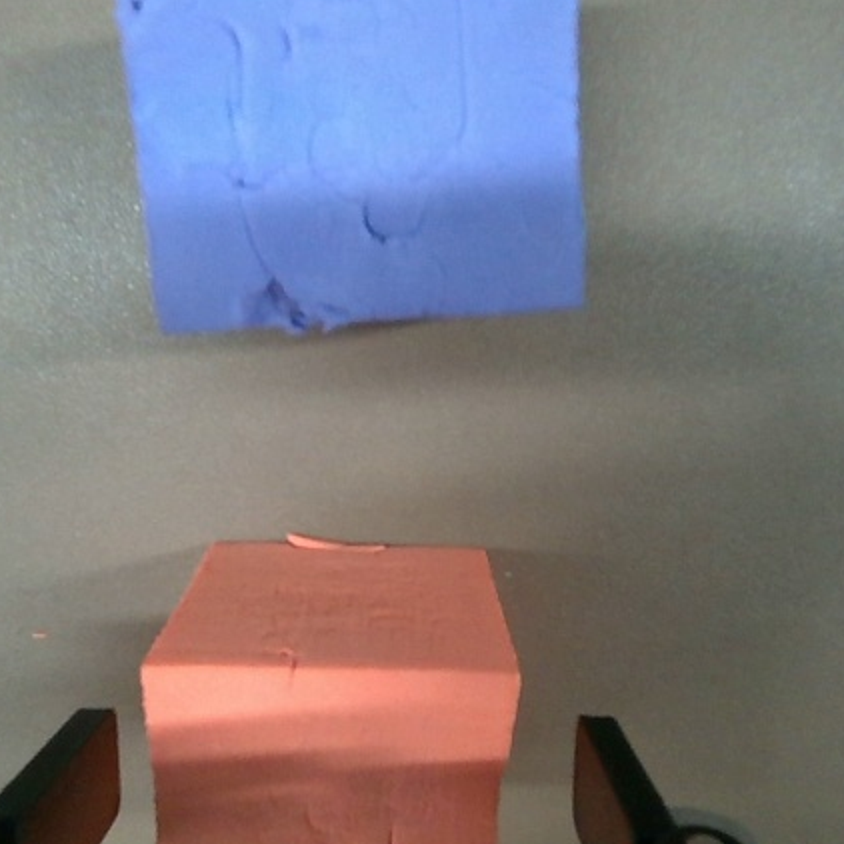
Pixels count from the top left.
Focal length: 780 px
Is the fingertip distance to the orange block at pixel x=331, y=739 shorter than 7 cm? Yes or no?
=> yes
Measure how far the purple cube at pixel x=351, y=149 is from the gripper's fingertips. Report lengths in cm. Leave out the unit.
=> 12.1
